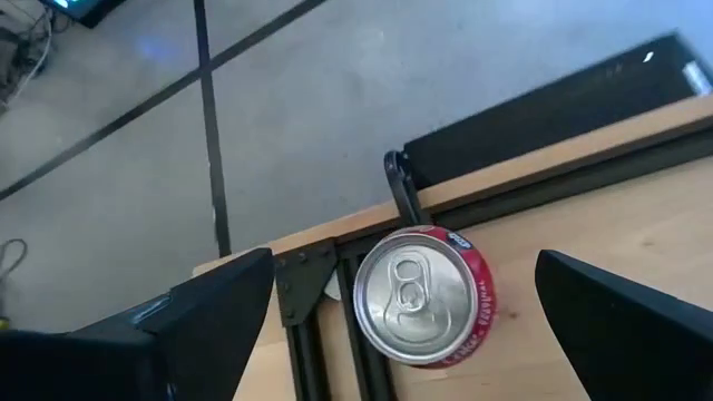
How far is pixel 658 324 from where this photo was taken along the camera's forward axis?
65 millimetres

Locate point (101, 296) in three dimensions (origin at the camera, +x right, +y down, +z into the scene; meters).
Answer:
(-1.262, 0.453, 1.747)

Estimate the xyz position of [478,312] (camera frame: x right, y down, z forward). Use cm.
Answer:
(4.7, 4.3, 14.2)

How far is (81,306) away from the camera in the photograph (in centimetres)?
180.6

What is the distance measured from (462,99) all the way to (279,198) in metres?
0.748

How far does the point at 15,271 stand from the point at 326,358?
111.08 inches

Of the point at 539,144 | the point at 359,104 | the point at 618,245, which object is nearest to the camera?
the point at 618,245

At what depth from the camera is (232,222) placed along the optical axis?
4.800 feet

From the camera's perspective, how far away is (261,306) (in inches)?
3.85

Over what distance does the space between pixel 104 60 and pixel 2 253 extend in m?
1.399

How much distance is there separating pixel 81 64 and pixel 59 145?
1.769 feet

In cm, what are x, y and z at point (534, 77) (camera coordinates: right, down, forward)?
(52.1, -37.8, 106.8)

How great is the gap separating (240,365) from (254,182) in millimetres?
1426

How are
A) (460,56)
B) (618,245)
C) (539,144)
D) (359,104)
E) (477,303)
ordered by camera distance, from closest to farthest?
(477,303) → (618,245) → (539,144) → (460,56) → (359,104)

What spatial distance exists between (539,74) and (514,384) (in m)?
1.064

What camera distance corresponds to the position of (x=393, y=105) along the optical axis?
49.16 inches

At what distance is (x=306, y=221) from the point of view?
4.287ft

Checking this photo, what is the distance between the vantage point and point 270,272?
0.105 m

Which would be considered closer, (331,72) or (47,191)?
(331,72)

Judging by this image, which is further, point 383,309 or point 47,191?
point 47,191

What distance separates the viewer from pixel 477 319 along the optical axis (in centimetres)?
14.2

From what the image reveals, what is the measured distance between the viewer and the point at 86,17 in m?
2.244

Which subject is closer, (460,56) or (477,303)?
(477,303)
